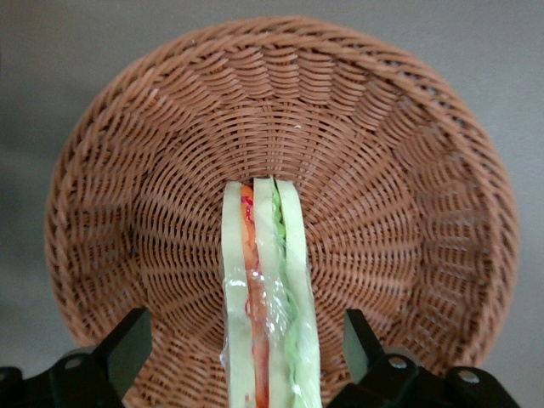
For the basket located at [399, 212] versus the sandwich located at [267, 293], closer to the camera is the sandwich.
Looking through the camera, pixel [405, 281] is about 0.246 m away.
Of the two, pixel [409, 88] and pixel [26, 134], the farther is pixel [26, 134].
From the viewpoint of this photo, pixel [163, 246] is 0.252 m away.
The camera is separated from pixel [427, 225] by 0.235 m.
The estimated depth of pixel [113, 25] from the camera is 0.224 m.
The real-world distance between the basket located at [399, 212] and the sandwich located at [267, 293] is approximately 0.115 m.
From where the picture was taken, pixel [463, 200] is about 0.200 m away.
